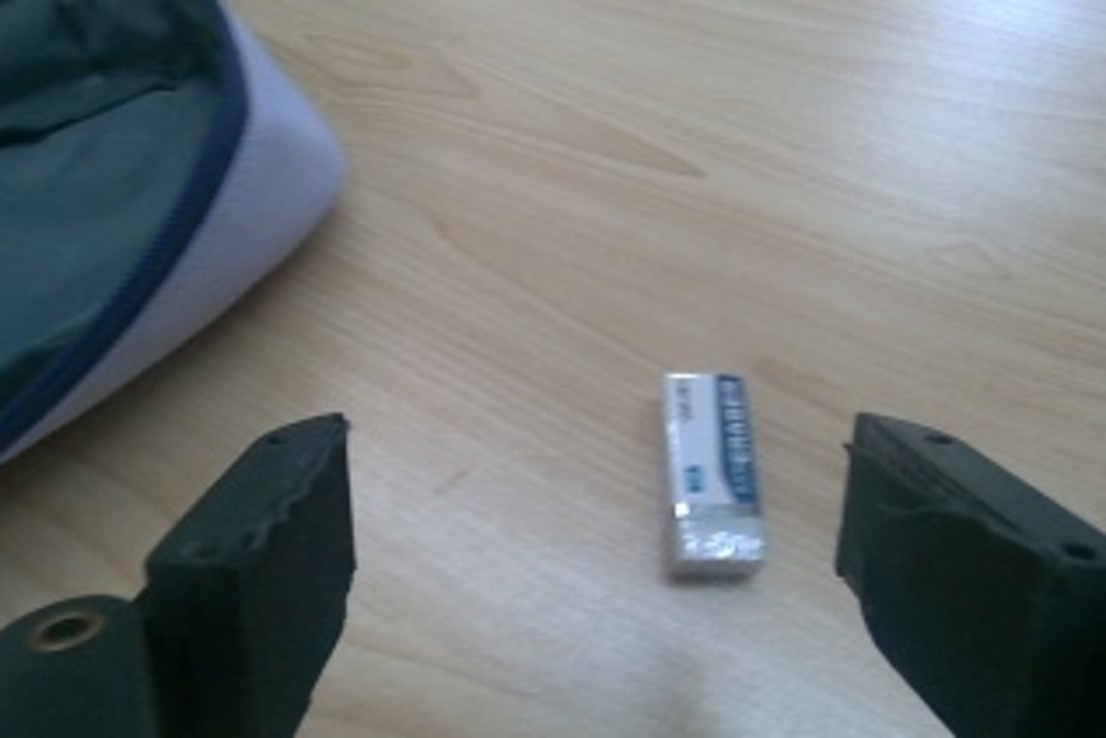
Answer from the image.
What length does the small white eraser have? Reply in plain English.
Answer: 4.3 cm end to end.
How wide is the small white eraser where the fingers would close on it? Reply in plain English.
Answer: Approximately 1.8 cm.
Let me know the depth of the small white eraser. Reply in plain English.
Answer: Estimated at 14.8 cm.
